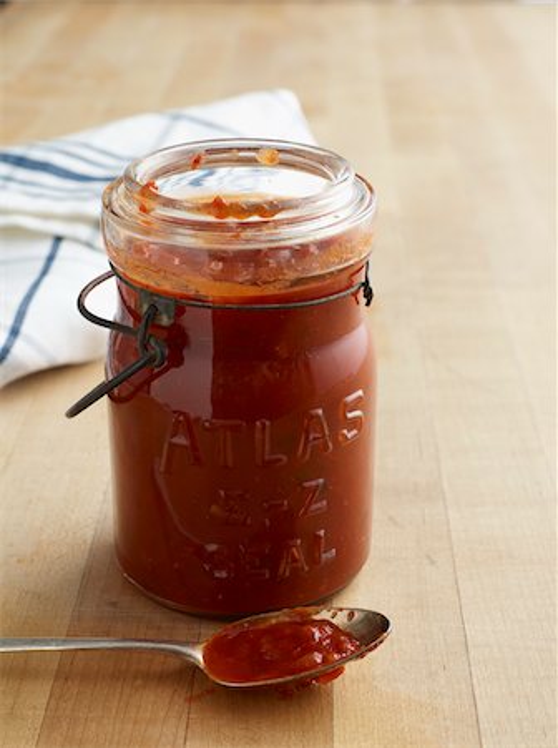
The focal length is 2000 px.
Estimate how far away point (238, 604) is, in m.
0.615
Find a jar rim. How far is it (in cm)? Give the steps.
Location: (259, 218)
Edges: (103, 195), (372, 191)
Apparent size = √((372 - 103)² + (195 - 191)²) = 269 px
True size ≈ 7.9 cm
Distance = focal length · true size / apparent size = 2000 · 7.9 / 269 = 58.7 cm
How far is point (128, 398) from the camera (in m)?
0.605
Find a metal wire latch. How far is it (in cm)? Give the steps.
Location: (141, 334)
Edges: (72, 418), (145, 293)
Apparent size = √((145 - 72)² + (418 - 293)²) = 145 px
True size ≈ 4.2 cm
Distance = focal length · true size / apparent size = 2000 · 4.2 / 145 = 57.9 cm
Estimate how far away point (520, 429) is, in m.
0.741
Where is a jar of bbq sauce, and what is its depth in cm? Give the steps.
Location: (239, 373)
Edges: (239, 140), (243, 612)
Apparent size = √((243 - 239)² + (612 - 140)²) = 472 px
True size ≈ 14.0 cm
Distance = focal length · true size / apparent size = 2000 · 14.0 / 472 = 59.3 cm
